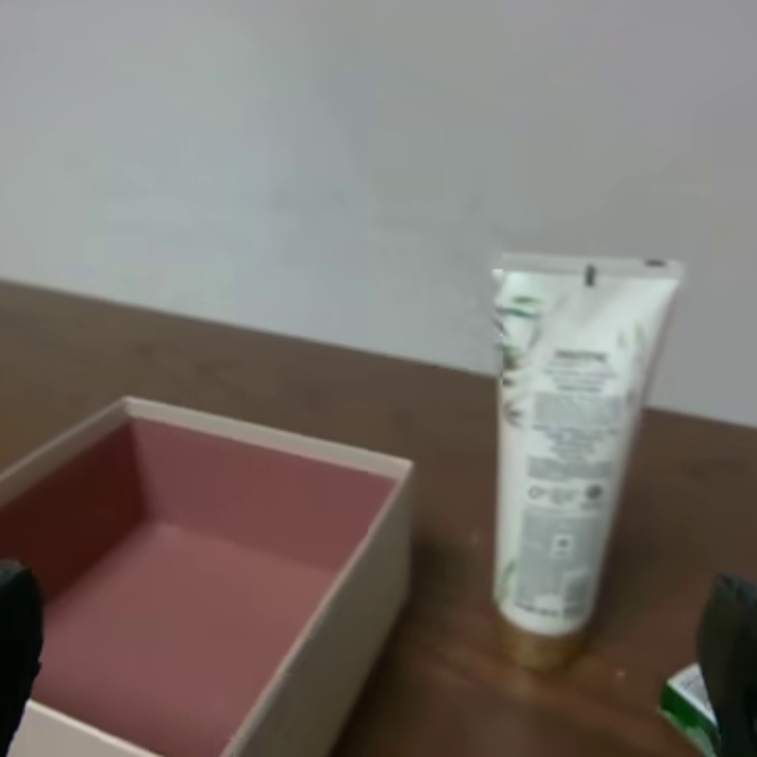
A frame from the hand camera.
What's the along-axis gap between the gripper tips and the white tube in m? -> about 0.185 metres
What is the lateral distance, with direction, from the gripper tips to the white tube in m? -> right 0.093 metres
